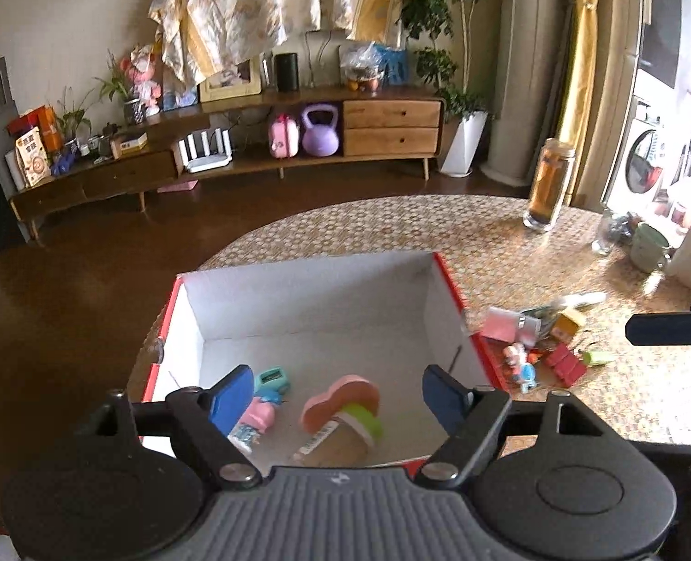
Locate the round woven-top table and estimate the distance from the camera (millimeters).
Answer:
[503, 238], 568 millimeters

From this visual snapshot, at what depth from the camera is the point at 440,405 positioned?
12.7 centimetres

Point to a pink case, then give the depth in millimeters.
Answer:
(500,325), 371 millimeters

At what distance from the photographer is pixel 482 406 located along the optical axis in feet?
0.311

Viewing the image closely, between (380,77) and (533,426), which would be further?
(380,77)

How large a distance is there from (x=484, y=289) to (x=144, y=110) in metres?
1.812

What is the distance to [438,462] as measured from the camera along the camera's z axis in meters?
0.062

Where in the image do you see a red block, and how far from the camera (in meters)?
(566, 361), 0.349 meters

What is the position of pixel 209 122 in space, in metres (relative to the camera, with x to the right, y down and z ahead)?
(-0.686, -0.807, 1.535)

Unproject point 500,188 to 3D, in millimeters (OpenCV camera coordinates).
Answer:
(878, -522, 1778)

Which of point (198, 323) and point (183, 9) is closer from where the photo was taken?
point (198, 323)

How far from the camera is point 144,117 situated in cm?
143.1

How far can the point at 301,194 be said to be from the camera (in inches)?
66.43

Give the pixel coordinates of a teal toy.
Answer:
(273, 379)

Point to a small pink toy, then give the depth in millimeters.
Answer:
[260, 414], 298 millimeters

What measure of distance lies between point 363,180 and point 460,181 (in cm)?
54.7

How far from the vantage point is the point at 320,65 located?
1616 mm

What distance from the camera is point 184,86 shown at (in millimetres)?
1435

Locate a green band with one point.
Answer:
(367, 422)

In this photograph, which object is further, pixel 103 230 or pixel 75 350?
pixel 103 230

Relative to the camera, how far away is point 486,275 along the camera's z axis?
493mm

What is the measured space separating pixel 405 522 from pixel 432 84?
2.003 metres

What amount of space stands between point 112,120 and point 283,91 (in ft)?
3.315
